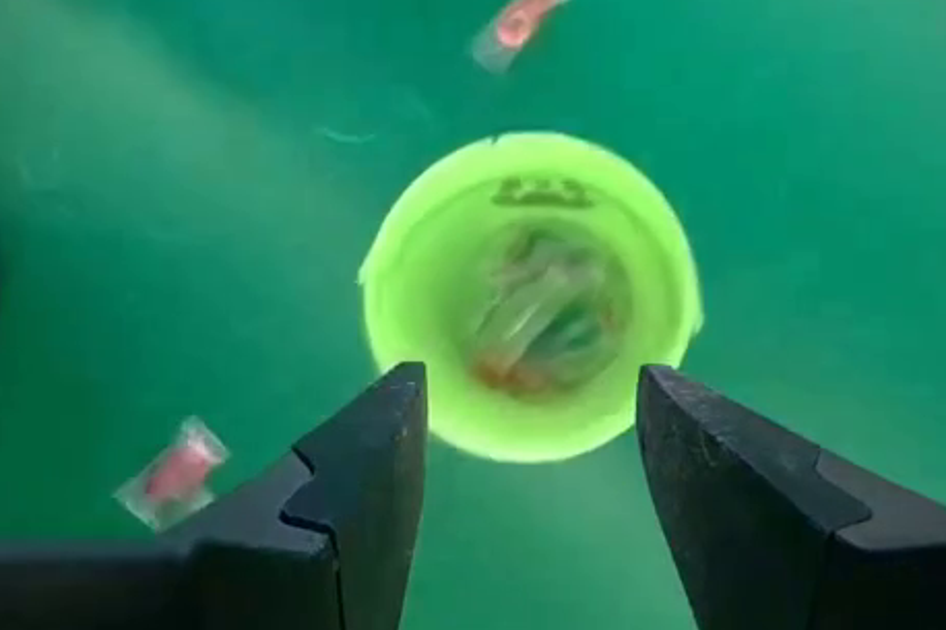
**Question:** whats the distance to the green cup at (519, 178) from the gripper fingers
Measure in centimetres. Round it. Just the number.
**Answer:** 25

